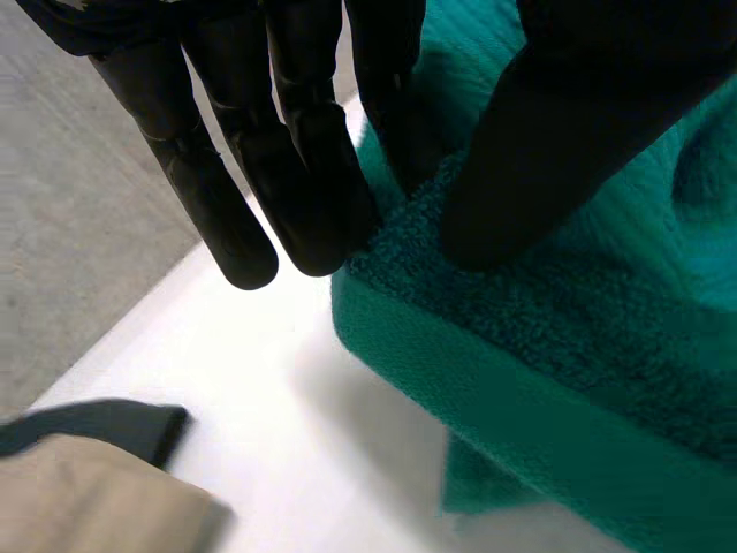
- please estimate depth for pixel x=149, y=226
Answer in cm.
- approximately 59.3 cm
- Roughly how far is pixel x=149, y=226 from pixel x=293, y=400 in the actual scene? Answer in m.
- approximately 0.479 m
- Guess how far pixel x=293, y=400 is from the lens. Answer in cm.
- approximately 20.9 cm
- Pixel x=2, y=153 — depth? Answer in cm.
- approximately 50.5 cm
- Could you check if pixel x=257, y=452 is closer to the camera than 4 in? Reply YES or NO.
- NO
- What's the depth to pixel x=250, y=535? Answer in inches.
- approximately 6.4 in
